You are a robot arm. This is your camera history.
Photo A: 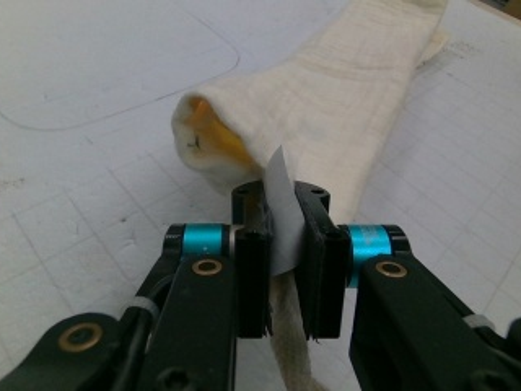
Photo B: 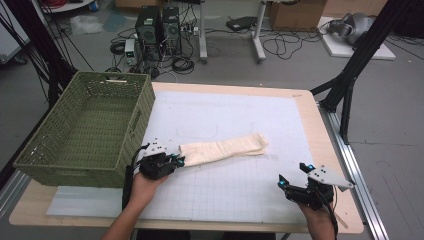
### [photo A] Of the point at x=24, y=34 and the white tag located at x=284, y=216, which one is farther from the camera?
The point at x=24, y=34

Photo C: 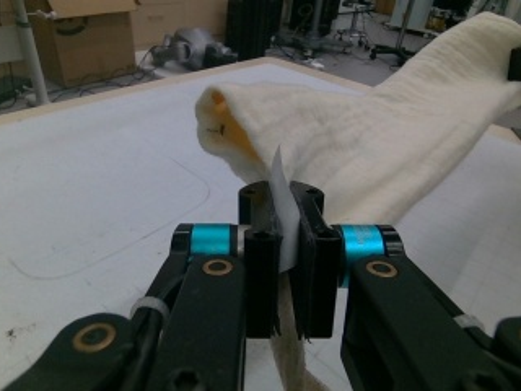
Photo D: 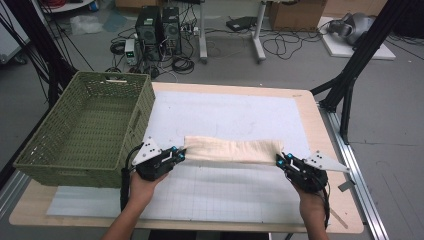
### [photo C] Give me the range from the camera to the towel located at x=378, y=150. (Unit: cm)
19.8 centimeters

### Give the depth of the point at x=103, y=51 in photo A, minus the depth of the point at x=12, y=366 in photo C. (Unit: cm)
5.0 centimeters

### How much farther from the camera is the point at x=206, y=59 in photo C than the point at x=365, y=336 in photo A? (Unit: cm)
233.5 centimeters

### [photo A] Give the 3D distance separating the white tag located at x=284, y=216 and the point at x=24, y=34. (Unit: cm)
20.6 centimeters

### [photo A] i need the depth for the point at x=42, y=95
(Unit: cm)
17.1 centimeters

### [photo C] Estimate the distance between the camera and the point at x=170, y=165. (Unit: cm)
30.8 centimeters

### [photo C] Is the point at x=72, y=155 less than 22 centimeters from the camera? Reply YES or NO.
NO

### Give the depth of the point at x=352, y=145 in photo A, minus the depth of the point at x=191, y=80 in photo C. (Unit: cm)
-31.2 centimeters

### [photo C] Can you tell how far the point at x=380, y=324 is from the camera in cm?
6.4 centimeters

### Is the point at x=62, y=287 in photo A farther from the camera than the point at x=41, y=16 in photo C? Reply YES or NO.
NO

